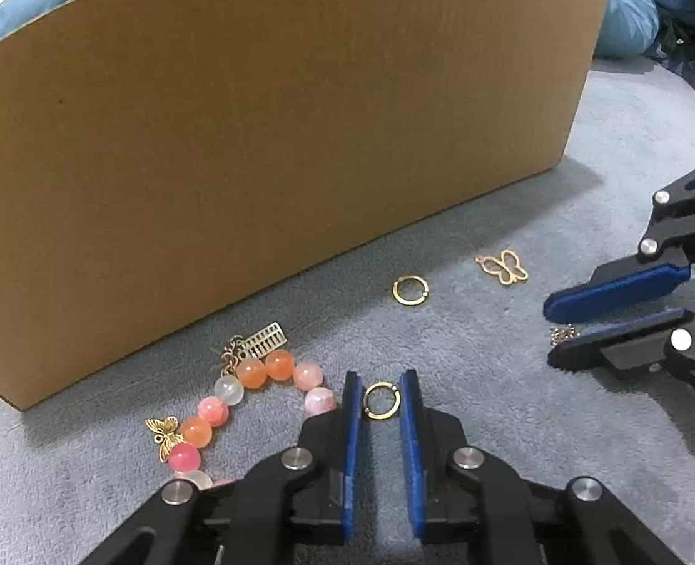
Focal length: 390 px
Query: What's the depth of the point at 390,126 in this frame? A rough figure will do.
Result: 0.12 metres.
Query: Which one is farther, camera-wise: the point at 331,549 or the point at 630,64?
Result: The point at 630,64.
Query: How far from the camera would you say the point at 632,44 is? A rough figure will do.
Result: 0.33 metres.
